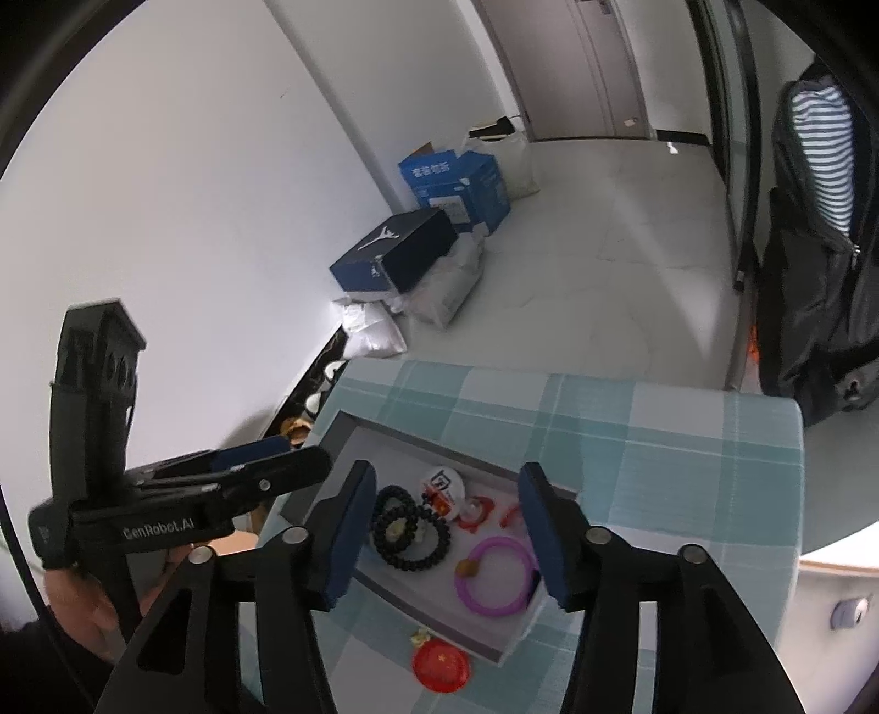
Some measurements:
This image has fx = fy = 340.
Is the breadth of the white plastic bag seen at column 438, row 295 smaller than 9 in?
Yes
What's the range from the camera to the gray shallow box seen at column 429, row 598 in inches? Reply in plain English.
Its depth is about 7.7 in.
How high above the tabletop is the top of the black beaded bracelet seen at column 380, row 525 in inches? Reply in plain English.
Its top is 1.3 in up.
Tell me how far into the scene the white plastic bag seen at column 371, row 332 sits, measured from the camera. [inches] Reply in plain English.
Around 39.4 in.
